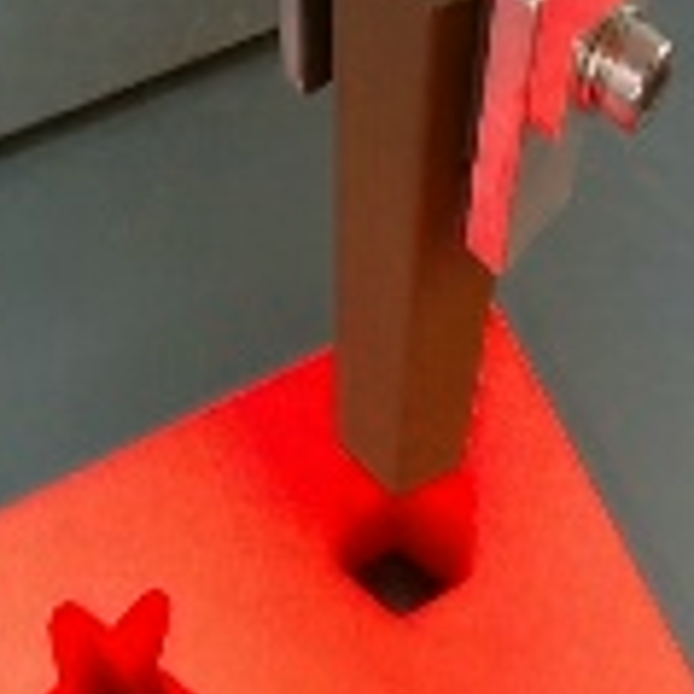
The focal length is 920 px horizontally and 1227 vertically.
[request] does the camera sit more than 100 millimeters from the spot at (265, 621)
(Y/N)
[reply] Y
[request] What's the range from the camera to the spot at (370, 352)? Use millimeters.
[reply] 169 millimeters
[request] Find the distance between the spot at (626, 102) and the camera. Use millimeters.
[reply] 109 millimeters
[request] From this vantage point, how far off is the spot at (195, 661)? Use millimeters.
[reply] 197 millimeters
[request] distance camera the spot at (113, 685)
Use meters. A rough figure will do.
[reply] 0.22 meters
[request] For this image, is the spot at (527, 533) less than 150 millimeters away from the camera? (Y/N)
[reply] N
